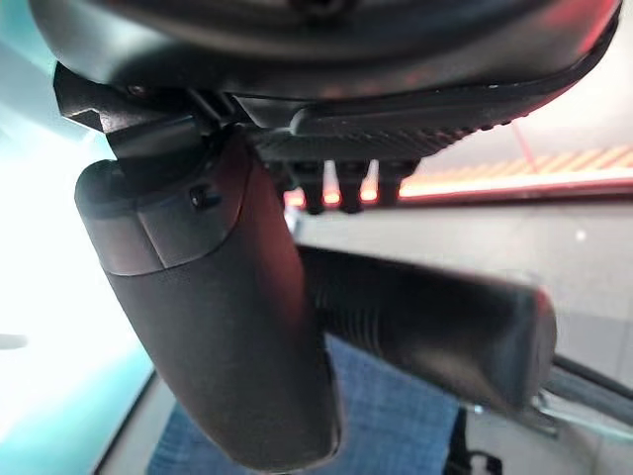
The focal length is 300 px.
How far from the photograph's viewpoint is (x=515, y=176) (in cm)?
78.6

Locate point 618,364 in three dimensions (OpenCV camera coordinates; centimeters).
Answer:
(56.1, 21.6, 54.0)

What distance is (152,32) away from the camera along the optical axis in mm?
38

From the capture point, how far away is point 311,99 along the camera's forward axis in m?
0.05

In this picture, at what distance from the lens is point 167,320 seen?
6.1cm

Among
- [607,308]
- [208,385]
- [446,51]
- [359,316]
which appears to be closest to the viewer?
[446,51]

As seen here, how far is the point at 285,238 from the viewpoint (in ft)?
0.23

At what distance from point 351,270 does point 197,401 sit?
5.6cm

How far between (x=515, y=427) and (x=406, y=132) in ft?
2.52

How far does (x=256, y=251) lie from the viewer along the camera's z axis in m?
0.06

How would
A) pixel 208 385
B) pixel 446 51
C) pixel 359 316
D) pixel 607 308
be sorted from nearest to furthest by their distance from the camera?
1. pixel 446 51
2. pixel 208 385
3. pixel 359 316
4. pixel 607 308

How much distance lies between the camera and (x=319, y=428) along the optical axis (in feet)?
0.26

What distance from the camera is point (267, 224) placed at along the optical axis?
0.213 ft

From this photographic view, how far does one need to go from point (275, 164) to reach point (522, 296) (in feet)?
0.25

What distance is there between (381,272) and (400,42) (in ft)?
0.21

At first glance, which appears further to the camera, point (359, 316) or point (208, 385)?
point (359, 316)

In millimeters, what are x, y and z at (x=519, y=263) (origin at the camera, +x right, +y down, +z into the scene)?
(518, 40, 754)

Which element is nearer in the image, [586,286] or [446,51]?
[446,51]

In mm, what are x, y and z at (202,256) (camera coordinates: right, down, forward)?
(-21, 2, 56)

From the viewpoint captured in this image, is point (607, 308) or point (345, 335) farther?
point (607, 308)

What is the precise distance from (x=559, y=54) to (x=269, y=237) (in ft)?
0.20

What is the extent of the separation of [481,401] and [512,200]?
963 mm

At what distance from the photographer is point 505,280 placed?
0.08 m
